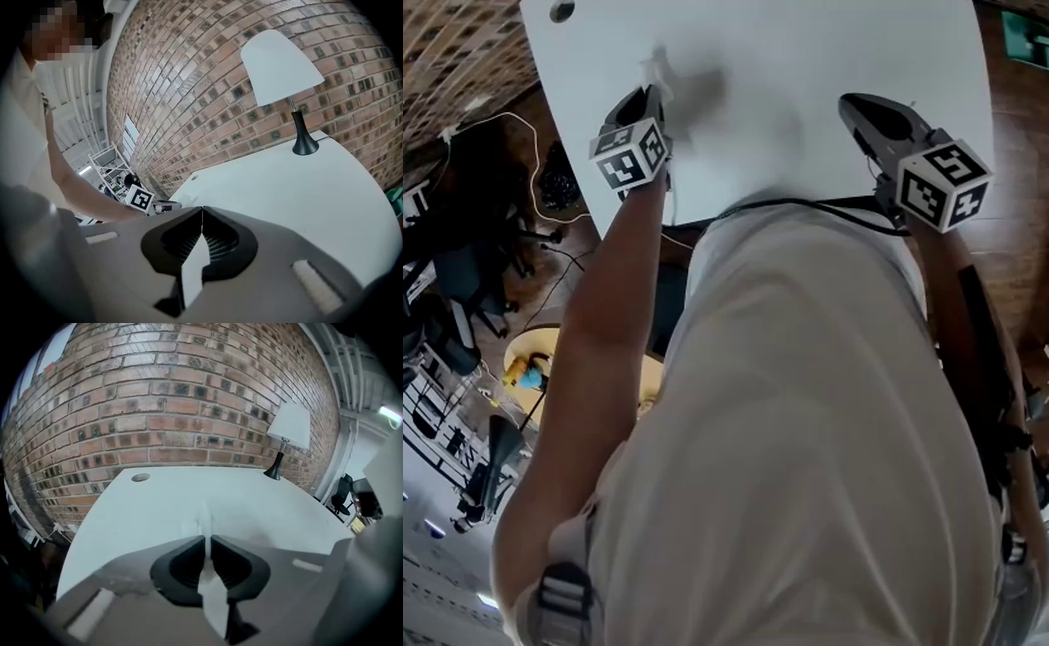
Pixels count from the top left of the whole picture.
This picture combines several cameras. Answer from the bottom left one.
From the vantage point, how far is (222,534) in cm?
15.0

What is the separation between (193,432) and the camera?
1.094 ft

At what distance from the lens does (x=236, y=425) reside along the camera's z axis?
1.182 ft

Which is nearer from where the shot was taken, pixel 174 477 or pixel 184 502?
pixel 184 502

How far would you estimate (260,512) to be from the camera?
7.99 inches

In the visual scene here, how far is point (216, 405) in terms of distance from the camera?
29.7 centimetres

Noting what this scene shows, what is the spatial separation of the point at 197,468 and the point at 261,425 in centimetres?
39.3

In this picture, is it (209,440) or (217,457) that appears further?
(217,457)

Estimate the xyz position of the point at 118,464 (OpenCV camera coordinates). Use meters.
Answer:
(-0.342, -0.090, 0.296)

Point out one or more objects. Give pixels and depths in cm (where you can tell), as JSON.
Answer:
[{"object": "table", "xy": [157, 506], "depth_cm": 18.1}, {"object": "brick wall", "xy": [189, 406], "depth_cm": 27.6}, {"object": "thin tissue", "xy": [205, 519]}]

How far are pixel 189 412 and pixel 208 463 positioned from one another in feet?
0.724

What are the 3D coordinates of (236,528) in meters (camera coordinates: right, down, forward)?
(0.058, 0.075, 0.162)

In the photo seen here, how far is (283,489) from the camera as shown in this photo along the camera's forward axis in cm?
33.0

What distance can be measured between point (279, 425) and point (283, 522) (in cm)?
38.5

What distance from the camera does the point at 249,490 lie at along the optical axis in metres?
0.286

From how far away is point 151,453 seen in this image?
32.4cm

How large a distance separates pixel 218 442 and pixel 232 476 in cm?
16.0

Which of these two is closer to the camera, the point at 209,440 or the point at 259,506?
the point at 259,506
